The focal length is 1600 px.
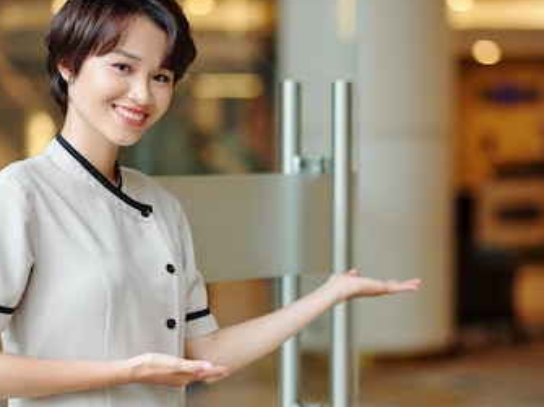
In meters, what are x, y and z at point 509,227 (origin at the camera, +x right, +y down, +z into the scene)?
(2.68, 0.28, 18.02)

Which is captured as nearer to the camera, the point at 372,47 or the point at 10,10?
the point at 10,10

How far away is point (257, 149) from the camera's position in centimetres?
360

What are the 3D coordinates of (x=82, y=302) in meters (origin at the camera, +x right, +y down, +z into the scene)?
(-0.27, 0.14, 2.24)

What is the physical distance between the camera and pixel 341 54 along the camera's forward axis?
3657 mm

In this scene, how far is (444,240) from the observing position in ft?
38.6

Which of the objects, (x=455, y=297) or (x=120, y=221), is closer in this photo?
(x=120, y=221)

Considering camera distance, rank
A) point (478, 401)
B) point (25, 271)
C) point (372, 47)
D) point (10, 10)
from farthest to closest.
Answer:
point (372, 47) > point (478, 401) > point (10, 10) > point (25, 271)

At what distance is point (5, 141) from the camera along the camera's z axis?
3017 millimetres

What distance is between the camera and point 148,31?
7.41 feet

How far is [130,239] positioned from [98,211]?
0.21 feet

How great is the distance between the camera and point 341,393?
11.6 ft

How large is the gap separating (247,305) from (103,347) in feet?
3.79

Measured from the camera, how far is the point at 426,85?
11467mm

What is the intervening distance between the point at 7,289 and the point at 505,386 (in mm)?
8361

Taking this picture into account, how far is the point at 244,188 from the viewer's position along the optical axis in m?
3.38

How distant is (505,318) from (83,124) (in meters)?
11.0

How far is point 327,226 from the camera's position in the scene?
11.7 feet

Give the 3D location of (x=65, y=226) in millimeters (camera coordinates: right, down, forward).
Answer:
(-290, 32, 2245)

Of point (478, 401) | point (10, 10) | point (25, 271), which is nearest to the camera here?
point (25, 271)

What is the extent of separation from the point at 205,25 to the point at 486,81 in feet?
64.8

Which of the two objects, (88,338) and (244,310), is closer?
(88,338)

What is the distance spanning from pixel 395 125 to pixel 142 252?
363 inches
